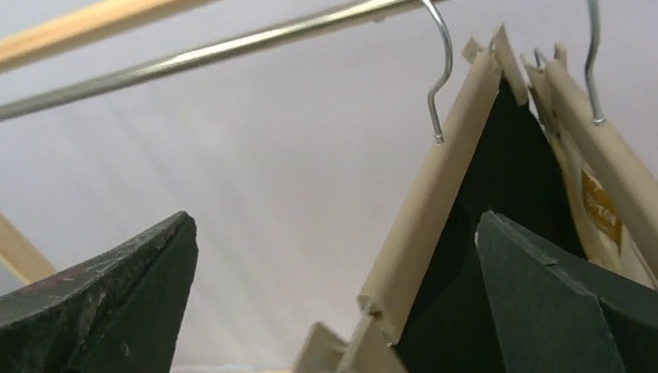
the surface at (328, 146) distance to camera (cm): 53.5
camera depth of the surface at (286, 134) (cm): 53.6
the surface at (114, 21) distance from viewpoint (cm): 25.9
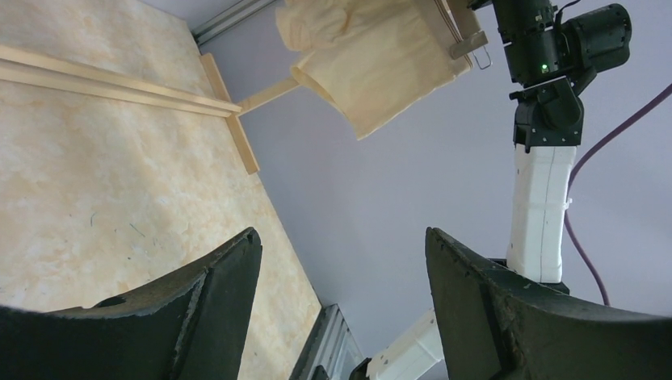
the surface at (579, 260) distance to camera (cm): 74.9
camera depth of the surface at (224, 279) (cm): 10.5
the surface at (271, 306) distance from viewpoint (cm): 63.3
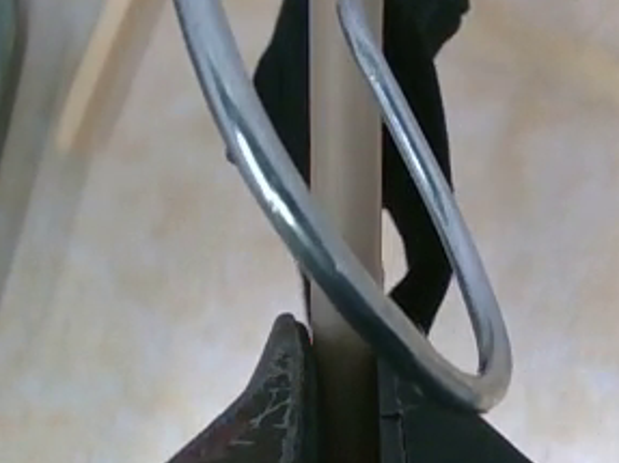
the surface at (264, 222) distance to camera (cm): 52.3
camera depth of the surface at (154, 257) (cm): 52.8
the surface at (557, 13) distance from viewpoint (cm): 51.6
